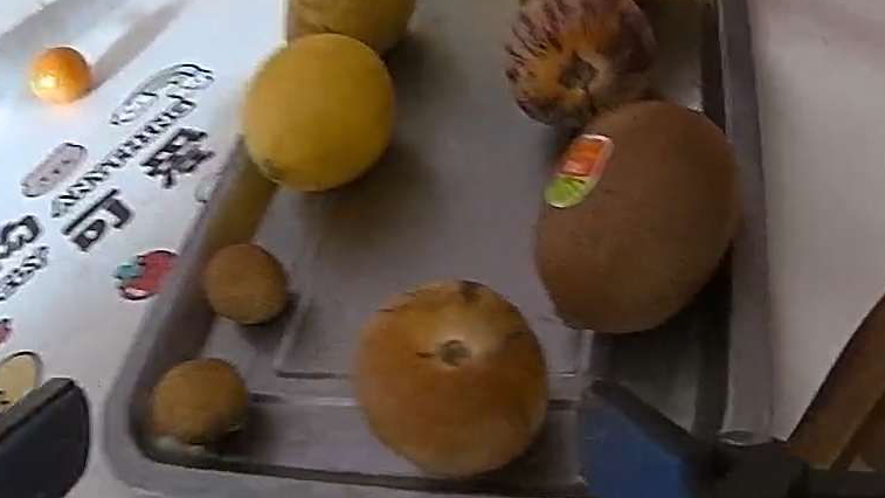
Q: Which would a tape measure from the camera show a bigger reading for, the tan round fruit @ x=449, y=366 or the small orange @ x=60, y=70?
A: the small orange
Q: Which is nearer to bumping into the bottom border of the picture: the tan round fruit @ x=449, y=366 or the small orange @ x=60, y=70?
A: the tan round fruit
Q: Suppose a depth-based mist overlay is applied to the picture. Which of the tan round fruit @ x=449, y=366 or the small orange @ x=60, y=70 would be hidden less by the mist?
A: the tan round fruit
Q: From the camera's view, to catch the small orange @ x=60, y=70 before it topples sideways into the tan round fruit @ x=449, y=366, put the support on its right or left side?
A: right
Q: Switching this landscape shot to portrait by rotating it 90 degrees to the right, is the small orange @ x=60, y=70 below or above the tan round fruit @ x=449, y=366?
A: above
